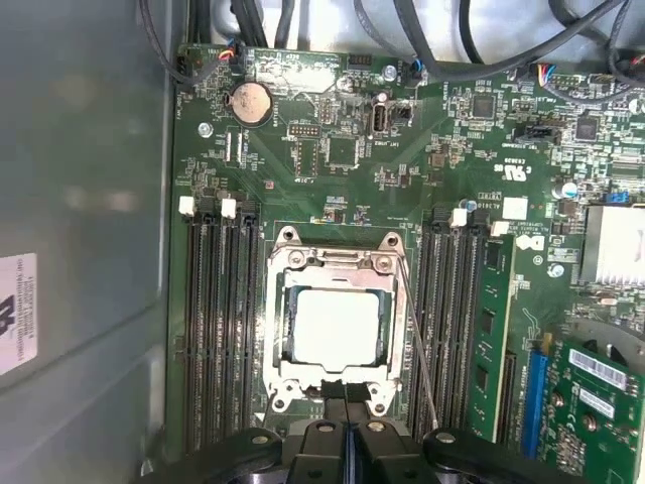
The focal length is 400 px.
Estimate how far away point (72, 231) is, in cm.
12.9
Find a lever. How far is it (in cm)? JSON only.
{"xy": [422, 359], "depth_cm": 21.5}
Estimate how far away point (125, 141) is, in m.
0.163
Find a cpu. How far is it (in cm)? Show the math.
Pixel: (338, 327)
Edges: (293, 328), (378, 334)
Size in pixels = √((378 - 293)² + (334 - 328)²) = 85 px
Physical size ≈ 4.5 cm
Depth = focal length × physical size / size in pixels = 400 × 4.5 / 85 = 21.2 cm
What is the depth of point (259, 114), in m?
0.205
